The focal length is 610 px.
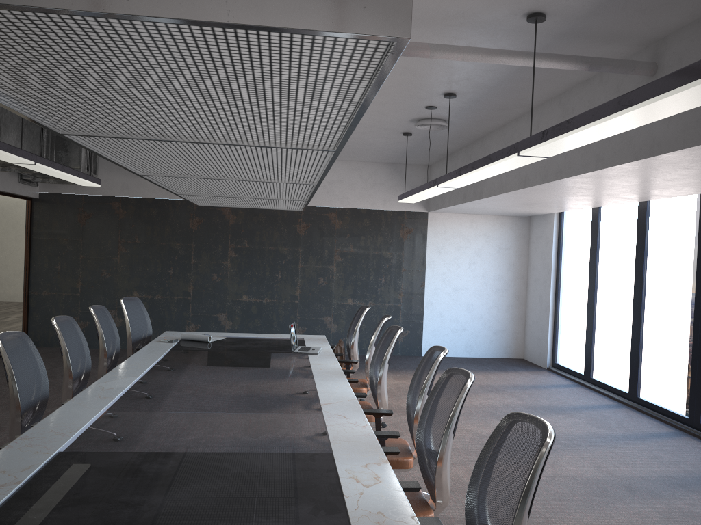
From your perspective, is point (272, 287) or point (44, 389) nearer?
point (44, 389)

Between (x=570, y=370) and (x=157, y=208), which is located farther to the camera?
(x=157, y=208)

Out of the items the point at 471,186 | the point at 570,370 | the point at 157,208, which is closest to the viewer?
the point at 471,186

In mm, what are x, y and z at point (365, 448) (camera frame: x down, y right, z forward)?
(989, 78, 3218)

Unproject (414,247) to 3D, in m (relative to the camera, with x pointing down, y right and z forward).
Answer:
(-0.26, 1.12, 10.63)

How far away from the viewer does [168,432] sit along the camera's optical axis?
3.37 metres

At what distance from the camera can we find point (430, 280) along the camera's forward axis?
10683mm

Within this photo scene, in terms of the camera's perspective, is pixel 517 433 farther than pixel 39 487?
No

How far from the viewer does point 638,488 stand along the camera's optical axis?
484 centimetres

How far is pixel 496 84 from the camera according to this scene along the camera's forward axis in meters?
5.45

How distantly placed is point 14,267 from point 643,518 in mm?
9063

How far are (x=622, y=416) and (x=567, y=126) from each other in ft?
16.6

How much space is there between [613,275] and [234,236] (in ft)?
19.5

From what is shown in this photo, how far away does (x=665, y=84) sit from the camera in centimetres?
239

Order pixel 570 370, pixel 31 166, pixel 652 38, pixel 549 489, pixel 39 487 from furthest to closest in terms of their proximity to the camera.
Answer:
pixel 570 370 → pixel 31 166 → pixel 549 489 → pixel 652 38 → pixel 39 487

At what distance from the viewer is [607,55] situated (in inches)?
180

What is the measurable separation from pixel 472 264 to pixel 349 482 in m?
8.37

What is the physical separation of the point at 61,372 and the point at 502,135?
6.47m

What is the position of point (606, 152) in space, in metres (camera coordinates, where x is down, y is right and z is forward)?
(-0.88, 2.04, 4.84)

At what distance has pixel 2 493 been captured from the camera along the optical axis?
2.47 m

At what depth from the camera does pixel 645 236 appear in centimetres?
753

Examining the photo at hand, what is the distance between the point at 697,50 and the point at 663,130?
0.54 metres

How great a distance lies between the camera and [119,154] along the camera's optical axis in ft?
11.9
